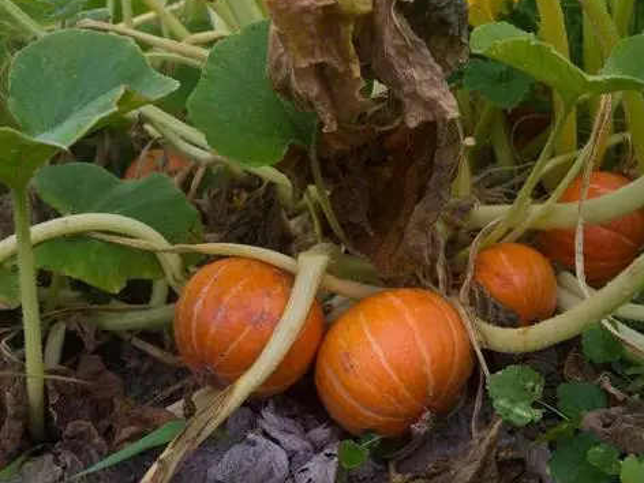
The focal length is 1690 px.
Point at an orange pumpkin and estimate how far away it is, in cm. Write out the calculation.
Pixel: (393, 362)
Edges: (325, 405), (460, 317)
Span in the image = sqrt((460 - 325)^2 + (405 - 317)^2) = 161 px
Real span: about 17.2 cm
Distance = focal length * real span / span in the image = 1690 * 17.2 / 161 = 180.5 cm
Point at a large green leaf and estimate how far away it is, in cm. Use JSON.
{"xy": [568, 77], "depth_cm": 166.2}
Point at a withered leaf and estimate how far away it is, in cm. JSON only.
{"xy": [622, 425], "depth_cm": 170.3}
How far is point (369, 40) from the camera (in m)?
1.706
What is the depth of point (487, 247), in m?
1.943
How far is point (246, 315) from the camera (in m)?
1.809
